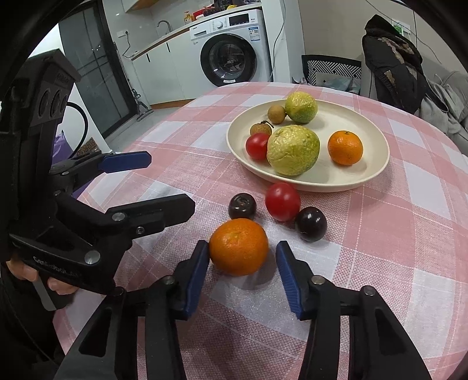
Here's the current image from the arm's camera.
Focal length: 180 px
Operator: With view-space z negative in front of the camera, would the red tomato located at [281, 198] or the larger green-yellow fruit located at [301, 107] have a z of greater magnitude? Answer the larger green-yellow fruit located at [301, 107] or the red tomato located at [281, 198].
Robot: The larger green-yellow fruit
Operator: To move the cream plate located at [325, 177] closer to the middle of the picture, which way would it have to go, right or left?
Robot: Left
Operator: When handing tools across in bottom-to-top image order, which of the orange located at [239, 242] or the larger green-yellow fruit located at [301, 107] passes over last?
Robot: The larger green-yellow fruit
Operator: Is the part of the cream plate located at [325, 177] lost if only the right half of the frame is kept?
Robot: No
